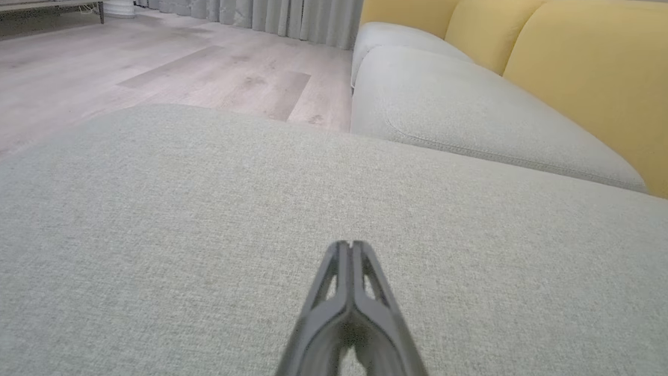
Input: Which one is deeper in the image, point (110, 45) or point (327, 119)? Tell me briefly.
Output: Point (110, 45), I'd say.
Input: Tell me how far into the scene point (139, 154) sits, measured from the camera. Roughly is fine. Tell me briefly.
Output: About 33 cm from the camera.
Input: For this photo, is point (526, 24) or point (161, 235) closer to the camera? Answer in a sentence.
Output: That would be point (161, 235).
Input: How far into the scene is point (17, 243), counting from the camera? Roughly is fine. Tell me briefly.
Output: 22 cm from the camera.
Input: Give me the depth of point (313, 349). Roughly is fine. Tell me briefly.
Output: 7 cm.
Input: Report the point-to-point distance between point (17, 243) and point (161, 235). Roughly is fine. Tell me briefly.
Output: 8 cm
